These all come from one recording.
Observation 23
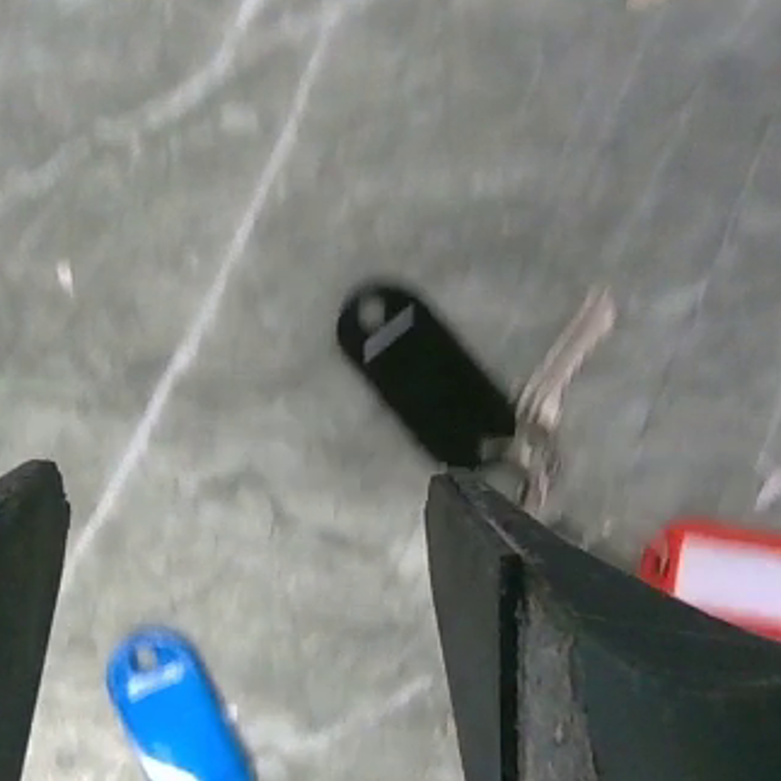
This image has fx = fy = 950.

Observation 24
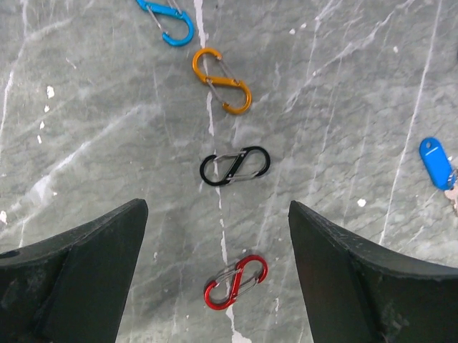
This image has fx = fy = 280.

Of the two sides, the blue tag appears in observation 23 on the left.
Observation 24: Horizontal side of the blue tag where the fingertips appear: left
